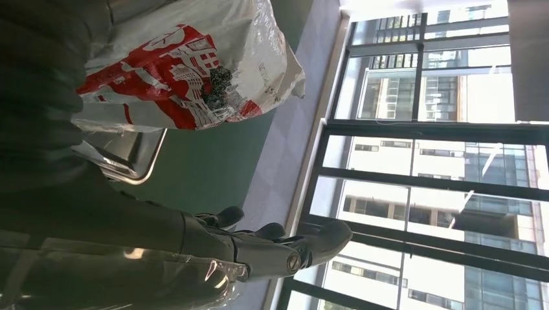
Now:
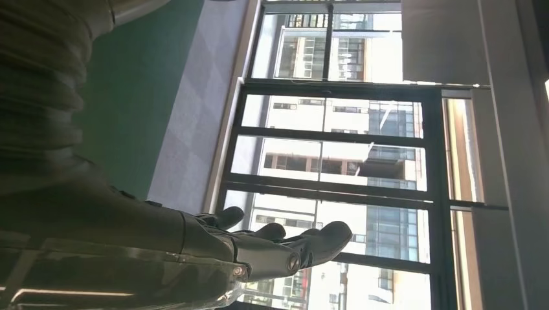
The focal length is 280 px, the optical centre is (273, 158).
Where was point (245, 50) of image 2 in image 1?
[327, 92]
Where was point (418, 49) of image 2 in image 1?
[532, 85]
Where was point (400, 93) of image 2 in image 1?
[506, 134]
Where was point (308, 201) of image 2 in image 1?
[392, 253]
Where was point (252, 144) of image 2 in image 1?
[332, 186]
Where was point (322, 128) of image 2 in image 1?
[410, 172]
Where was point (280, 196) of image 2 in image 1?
[358, 243]
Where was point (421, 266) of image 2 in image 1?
out of view
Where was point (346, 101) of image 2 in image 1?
[436, 143]
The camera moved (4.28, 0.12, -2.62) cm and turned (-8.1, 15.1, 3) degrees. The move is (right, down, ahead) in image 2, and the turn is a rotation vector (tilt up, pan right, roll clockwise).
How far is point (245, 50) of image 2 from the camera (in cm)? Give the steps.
Same point in image 1: (327, 92)
Lens distortion: small
With the camera's turn undone = (327, 92) rotated by (8.1, -15.1, -3) degrees = (248, 49)
Disparity in x = 248 - 245 = 3 px, too small to triangulate
Depth ≈ 277.9 cm
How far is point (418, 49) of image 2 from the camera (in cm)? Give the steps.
Same point in image 1: (532, 85)
Lens distortion: small
With the camera's turn undone = (532, 85) rotated by (8.1, -15.1, -3) degrees = (423, 48)
Disparity in x = 423 - 418 = 5 px, too small to triangulate
Depth ≈ 260.0 cm
